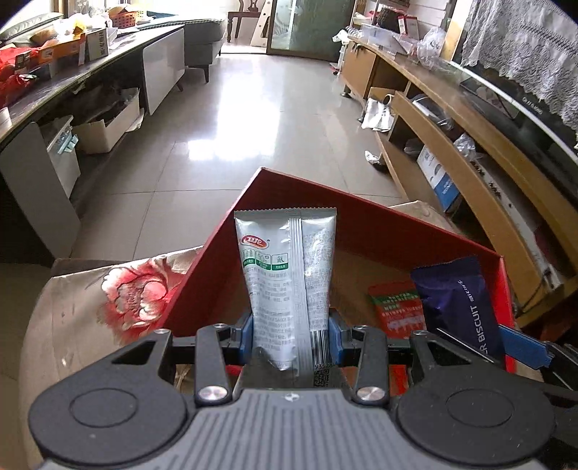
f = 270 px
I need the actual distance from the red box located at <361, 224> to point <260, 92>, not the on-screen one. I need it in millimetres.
1273
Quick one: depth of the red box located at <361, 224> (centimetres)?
25.3
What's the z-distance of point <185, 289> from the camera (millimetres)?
167
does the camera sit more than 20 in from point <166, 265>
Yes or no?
no
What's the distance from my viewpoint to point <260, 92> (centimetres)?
121.6
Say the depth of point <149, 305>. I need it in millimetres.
218
